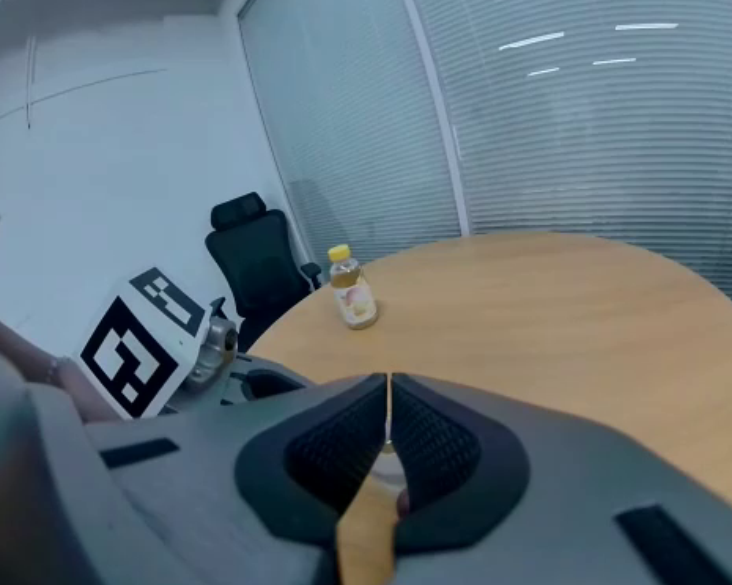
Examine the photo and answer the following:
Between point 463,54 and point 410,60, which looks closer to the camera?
point 463,54

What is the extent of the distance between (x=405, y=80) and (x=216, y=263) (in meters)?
1.423

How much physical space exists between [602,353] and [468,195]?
66.0cm

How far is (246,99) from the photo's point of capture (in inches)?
44.45

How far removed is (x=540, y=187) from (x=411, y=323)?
1.944 ft

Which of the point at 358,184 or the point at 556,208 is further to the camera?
the point at 358,184

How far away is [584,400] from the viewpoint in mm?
208

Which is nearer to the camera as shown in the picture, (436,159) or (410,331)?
(410,331)

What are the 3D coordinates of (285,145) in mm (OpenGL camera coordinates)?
(-469, 807, -1151)

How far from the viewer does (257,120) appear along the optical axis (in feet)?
3.803

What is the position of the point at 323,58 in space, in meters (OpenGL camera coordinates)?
(-0.211, 0.989, -0.730)

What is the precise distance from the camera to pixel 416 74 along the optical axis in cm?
58.8

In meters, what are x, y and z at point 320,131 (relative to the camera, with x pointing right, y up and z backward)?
(-0.231, 0.750, -0.959)

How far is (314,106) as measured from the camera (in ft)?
2.953

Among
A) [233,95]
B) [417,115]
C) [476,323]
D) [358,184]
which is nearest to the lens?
[476,323]

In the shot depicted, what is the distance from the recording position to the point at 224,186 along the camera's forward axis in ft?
4.235

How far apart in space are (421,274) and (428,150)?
0.469 meters

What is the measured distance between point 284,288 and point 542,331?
1418mm

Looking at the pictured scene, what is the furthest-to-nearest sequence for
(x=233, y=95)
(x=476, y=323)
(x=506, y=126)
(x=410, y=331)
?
(x=233, y=95), (x=506, y=126), (x=410, y=331), (x=476, y=323)

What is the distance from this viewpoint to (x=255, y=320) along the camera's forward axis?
1422mm

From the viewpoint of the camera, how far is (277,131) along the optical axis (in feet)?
3.698

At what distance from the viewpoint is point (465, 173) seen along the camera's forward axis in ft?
2.299

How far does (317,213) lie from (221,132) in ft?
2.790
